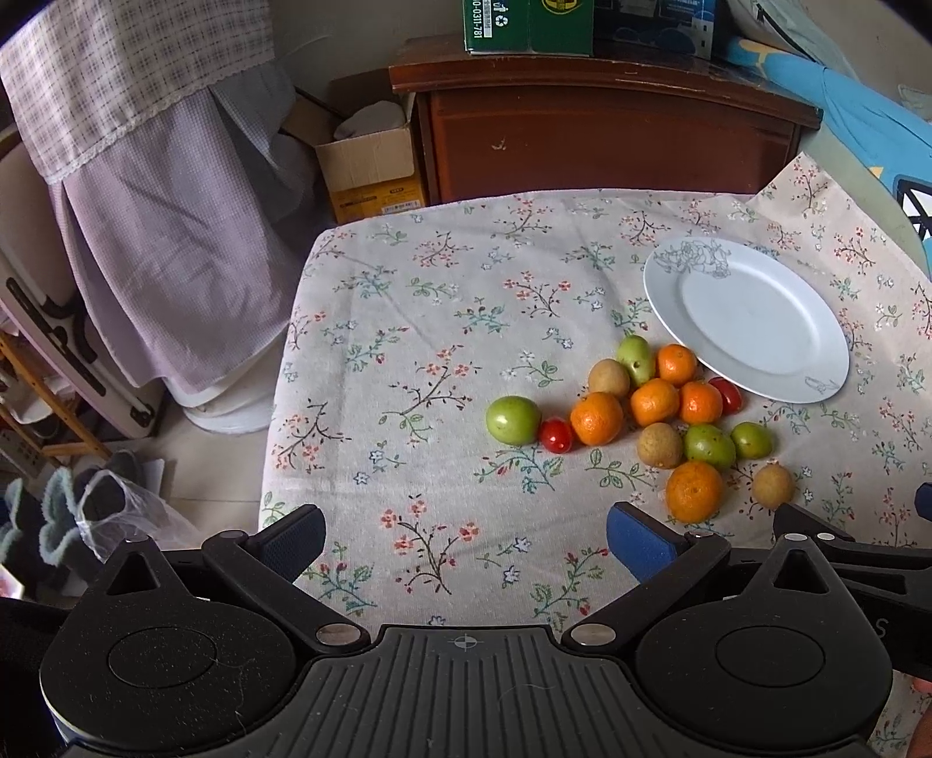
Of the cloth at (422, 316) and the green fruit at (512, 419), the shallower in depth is the green fruit.
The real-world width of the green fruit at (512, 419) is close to 1.2 in.
